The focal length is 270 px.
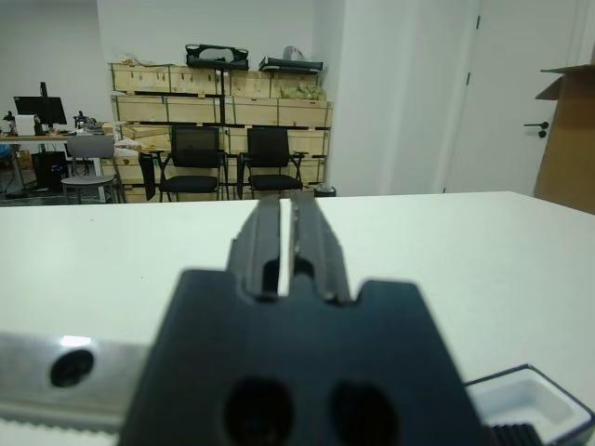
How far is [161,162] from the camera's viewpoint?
2411 mm

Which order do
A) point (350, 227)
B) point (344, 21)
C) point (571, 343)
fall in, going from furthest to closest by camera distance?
point (344, 21) > point (350, 227) > point (571, 343)

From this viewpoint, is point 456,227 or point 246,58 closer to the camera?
point 456,227

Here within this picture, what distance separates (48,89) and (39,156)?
78.3cm

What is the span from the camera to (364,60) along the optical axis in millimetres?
2302

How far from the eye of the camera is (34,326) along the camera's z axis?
0.802ft

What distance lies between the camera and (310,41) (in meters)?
2.838

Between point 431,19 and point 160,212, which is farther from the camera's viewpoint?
point 431,19

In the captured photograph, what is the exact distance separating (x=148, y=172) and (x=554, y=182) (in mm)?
2687

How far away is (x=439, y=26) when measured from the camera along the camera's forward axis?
7.425 feet

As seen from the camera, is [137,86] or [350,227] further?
[137,86]

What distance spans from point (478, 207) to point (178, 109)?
8.053 feet

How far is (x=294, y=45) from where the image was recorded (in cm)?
282.7

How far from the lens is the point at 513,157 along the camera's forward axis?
1982 mm

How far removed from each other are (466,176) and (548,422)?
2.758 m

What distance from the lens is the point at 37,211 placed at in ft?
1.826

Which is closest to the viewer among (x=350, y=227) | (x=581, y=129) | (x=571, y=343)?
(x=571, y=343)

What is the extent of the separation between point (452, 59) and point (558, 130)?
4.624ft

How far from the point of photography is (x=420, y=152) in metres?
2.636

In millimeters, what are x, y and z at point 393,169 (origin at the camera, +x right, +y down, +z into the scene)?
(1095, -534, 2668)

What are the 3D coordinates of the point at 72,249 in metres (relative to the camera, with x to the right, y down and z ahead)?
(-0.302, 0.036, 0.394)

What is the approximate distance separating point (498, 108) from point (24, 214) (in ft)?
9.171

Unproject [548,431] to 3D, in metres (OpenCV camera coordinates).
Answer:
(0.148, 0.115, 0.142)
